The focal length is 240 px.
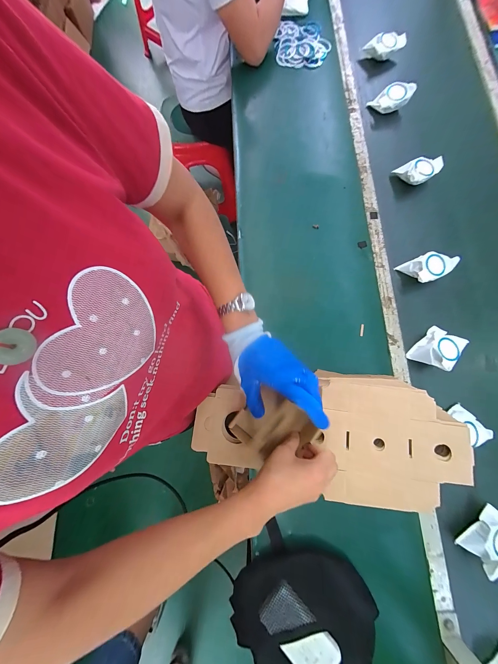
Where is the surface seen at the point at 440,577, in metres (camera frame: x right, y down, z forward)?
(0.386, 0.496, 0.477)

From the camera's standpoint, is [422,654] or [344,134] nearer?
[422,654]

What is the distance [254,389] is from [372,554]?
51.7 cm

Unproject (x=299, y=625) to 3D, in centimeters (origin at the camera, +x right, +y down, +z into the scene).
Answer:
(9.0, 52.6, 42.4)

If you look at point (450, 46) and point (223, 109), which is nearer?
point (450, 46)

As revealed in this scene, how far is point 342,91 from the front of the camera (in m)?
0.701

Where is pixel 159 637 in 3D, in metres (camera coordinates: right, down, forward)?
(-0.426, 1.449, 1.121)

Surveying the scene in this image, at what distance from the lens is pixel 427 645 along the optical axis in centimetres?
47.9

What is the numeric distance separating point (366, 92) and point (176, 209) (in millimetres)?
885

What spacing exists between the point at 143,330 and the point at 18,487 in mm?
128

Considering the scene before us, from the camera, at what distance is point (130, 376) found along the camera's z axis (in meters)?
0.208

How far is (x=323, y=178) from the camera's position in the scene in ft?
2.215

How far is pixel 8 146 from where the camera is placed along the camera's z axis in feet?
0.450

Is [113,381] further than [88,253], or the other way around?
[113,381]

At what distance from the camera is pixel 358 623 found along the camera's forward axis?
432 millimetres

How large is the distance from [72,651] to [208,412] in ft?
0.846

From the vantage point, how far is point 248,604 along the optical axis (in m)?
0.457

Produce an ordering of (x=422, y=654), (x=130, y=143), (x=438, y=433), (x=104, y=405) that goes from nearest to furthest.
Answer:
(x=104, y=405) → (x=130, y=143) → (x=438, y=433) → (x=422, y=654)

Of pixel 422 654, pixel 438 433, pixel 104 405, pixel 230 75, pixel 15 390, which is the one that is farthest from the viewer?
pixel 230 75

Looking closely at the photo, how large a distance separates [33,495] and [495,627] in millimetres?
871

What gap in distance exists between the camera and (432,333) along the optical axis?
571 millimetres

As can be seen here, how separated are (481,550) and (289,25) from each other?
4.882 ft

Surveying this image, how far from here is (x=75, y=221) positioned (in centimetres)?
16.2
